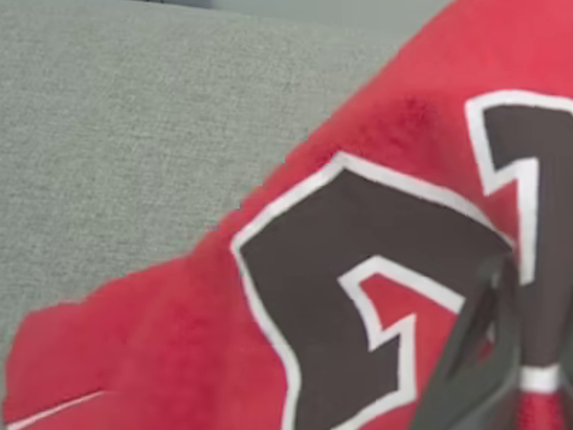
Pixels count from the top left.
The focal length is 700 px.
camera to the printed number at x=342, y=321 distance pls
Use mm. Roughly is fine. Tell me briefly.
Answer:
I'd say 121 millimetres.
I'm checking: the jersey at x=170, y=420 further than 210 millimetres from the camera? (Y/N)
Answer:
N
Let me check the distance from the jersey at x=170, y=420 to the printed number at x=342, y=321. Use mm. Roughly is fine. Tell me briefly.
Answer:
About 57 millimetres, straight-line.
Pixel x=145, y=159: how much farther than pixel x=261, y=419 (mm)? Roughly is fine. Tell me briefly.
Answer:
by 168 millimetres
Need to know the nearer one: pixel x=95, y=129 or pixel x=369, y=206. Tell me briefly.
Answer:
Should be pixel x=369, y=206.
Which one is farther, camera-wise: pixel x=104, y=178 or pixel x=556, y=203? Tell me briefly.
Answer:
Pixel x=104, y=178, I'd say.
